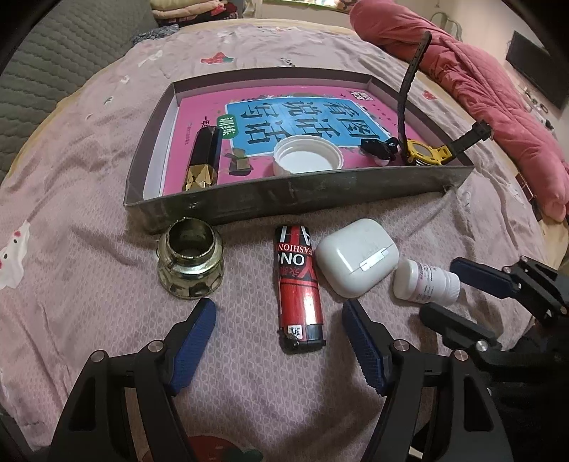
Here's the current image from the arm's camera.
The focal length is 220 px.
1. Who is nearer to the camera, the black clip seen at (379, 149) or the shallow box seen at (302, 199)?
the shallow box
2. Which is closer to where the photo was taken from, the white earbud case seen at (356, 258) or the spot at (310, 118)?
the white earbud case seen at (356, 258)
3. How far apart are the black-gold tube seen at (203, 156) and the white earbud case seen at (356, 258) in real space, point to point? Round it. Spell it out.
twelve centimetres
4. So how far away from us is the pink book seen at (256, 107) in this picture? Round it. Spell it out.
twenty-one centimetres
5. Can you tell if the white lid seen at (308, 158) is more than 9 centimetres away from the camera?
yep
6. What's the distance to the spot at (106, 337) from the camera position? Round it. Spell it out.
nine centimetres
